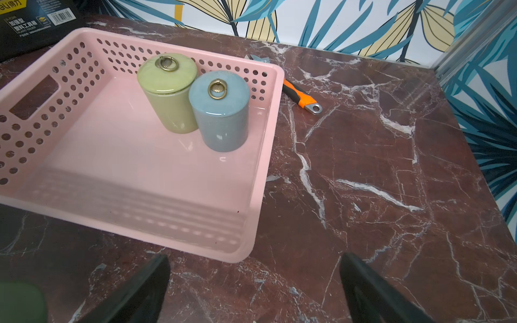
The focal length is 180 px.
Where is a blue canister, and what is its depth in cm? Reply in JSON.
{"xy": [219, 90], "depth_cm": 22.7}
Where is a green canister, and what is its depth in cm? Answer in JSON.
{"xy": [167, 74], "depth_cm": 23.6}
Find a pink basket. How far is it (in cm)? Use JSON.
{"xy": [97, 168], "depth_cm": 27.1}
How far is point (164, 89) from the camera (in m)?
0.23
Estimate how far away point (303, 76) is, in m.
0.40
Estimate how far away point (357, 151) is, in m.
0.32
